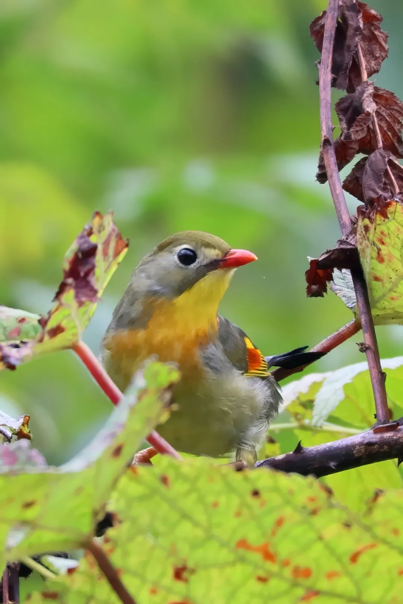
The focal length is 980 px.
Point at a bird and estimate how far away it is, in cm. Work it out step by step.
Pixel: (197, 346)
Edges: (156, 247), (248, 464)
Size in pixels = √((248 - 156)² + (464 - 247)²) = 236 px
Real size ≈ 10.1 cm
Distance = focal length · real size / size in pixels = 980 · 10.1 / 236 = 41.9 cm
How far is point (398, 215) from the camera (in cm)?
27.1
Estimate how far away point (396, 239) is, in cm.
27.3
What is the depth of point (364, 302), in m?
0.281
